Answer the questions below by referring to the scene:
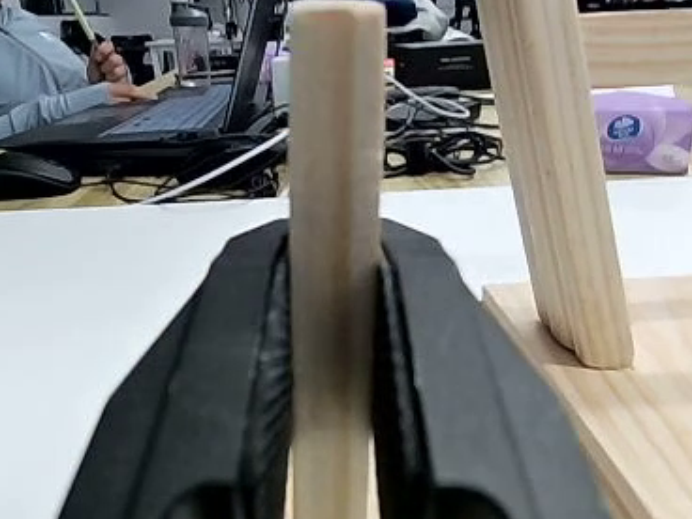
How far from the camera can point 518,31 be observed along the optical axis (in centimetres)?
15.9

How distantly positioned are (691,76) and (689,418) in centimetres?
10.4

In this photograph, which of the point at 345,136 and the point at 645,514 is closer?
the point at 345,136

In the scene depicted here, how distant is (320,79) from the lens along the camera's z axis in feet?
0.232

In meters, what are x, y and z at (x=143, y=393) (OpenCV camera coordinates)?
(-0.022, 0.014, 0.062)

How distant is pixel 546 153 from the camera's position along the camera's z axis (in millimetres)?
170

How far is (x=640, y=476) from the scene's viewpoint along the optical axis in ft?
0.461

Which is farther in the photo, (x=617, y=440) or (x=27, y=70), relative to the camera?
(x=27, y=70)

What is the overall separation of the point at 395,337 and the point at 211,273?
0.090ft

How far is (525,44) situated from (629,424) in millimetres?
108

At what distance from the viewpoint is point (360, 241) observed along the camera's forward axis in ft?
0.249

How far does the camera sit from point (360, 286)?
78 mm

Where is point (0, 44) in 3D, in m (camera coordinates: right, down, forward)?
(-0.584, -0.364, 0.929)

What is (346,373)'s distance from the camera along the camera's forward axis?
0.083 meters

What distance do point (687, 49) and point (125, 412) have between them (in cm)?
19.4

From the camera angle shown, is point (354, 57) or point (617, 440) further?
point (617, 440)

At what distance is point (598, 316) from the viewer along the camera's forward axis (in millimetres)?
183

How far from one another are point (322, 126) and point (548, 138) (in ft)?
0.382

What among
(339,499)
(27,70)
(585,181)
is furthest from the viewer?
(27,70)

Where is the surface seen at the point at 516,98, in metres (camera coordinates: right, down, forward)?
(0.052, -0.049, 0.171)

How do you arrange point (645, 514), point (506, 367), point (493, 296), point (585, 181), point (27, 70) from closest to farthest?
point (506, 367) → point (645, 514) → point (585, 181) → point (493, 296) → point (27, 70)

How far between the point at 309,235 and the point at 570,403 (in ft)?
0.397

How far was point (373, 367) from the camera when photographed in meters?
0.082
